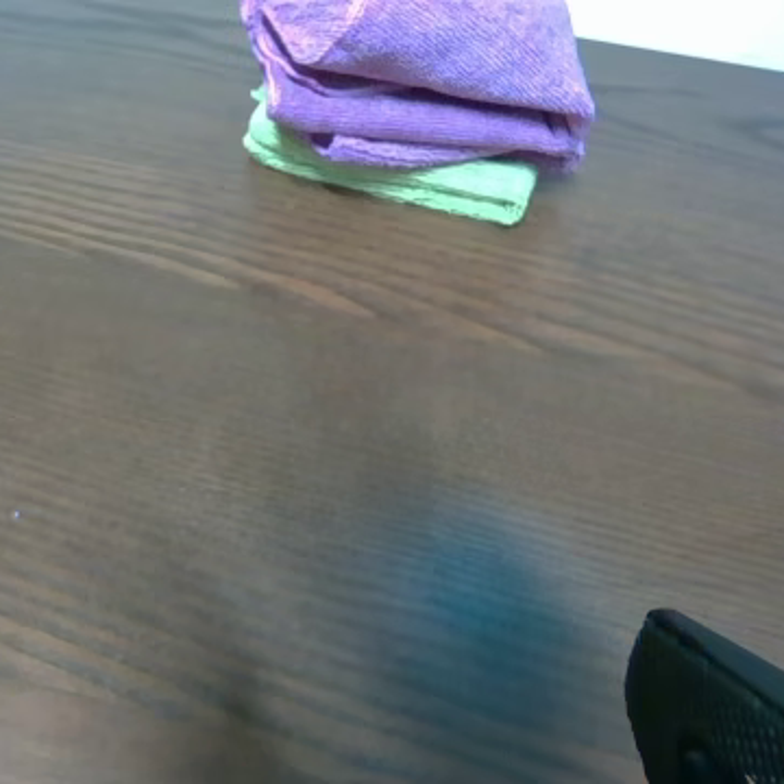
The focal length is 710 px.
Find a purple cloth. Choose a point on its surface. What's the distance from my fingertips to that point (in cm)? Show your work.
Where the fingertips would meet: pixel (292, 643), depth ≈ 9.5 cm
Purple cloth: pixel (417, 83), depth ≈ 31.6 cm
Forward = object depth - fingertip depth = 31.6 - 9.5 = 22.1 cm
Right of the fingertips ≈ 5.3 cm
Down from the fingertips ≈ -17.3 cm
Distance = √(forward² + right² + down²) = √(22.1² + 5.3² + (-17.3)²) = 28.6 cm
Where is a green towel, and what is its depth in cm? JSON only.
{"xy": [480, 188], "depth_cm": 35.3}
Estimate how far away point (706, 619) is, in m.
0.230
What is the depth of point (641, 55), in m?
0.510
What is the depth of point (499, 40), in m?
0.305
